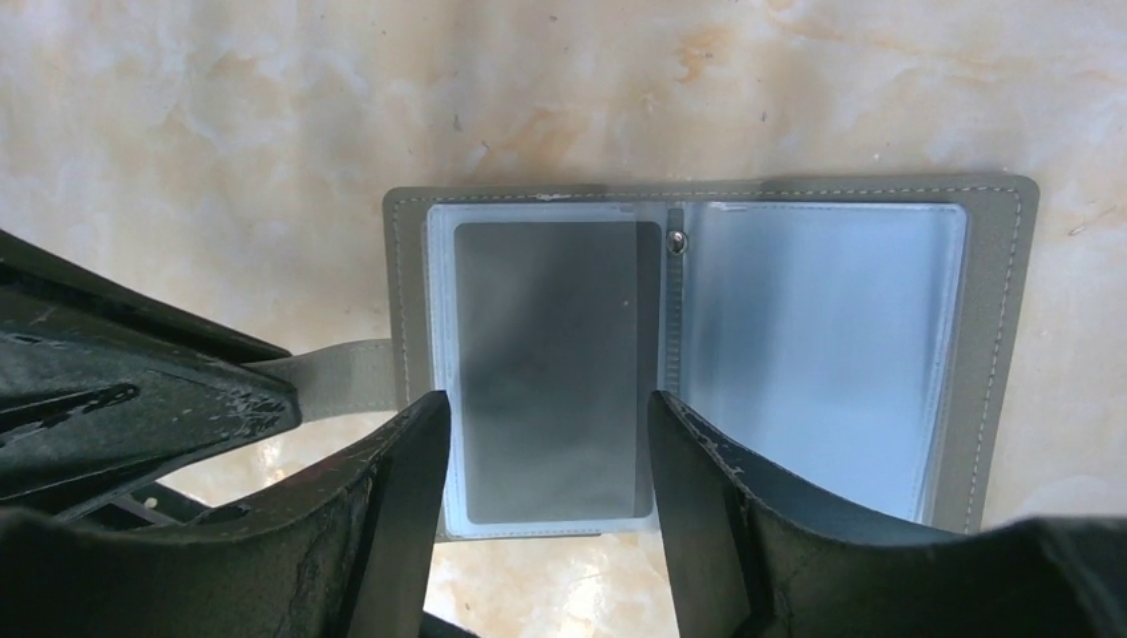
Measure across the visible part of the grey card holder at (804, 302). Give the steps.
True span ≈ 16.1 cm
Edges: (393, 362), (1010, 353)
Span in the image = sqrt((1010 - 393)^2 + (362 - 353)^2) = 617 px
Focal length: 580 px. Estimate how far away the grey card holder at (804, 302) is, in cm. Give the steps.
Distance = focal length * true span / span in the image = 580 * 16.1 / 617 = 15.1 cm
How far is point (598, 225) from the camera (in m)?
0.145
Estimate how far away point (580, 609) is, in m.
0.198
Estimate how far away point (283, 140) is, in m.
0.193
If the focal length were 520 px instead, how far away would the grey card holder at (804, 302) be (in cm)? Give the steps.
Distance = focal length * true span / span in the image = 520 * 16.1 / 617 = 13.6 cm
